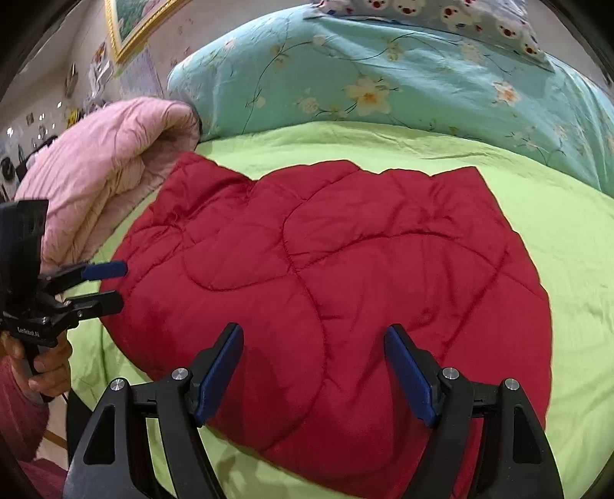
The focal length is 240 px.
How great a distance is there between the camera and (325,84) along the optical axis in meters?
0.430

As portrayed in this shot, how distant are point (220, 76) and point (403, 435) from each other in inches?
30.68

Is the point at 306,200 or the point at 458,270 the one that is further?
the point at 306,200

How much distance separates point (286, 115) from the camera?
52.9 cm

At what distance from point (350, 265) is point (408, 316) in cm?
5.2

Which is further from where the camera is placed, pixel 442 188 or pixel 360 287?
pixel 442 188

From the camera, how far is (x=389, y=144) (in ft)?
1.495

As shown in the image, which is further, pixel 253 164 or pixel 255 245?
pixel 253 164

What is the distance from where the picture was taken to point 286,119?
21.20 inches

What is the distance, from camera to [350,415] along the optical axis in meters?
0.101

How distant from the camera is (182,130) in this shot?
1.991 feet

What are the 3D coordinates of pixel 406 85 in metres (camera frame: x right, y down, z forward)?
(0.196, -0.361, 0.356)

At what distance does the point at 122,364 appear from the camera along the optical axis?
0.775 feet

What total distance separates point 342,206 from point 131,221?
60.4 cm

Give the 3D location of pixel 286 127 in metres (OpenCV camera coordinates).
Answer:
(-0.064, -0.351, 0.549)

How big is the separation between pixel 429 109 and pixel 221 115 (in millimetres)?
572

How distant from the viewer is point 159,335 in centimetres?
15.4

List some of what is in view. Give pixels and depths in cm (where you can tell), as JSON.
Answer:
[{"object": "pink quilt", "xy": [103, 169]}, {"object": "blue flowered duvet", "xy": [383, 77], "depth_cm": 36.4}]
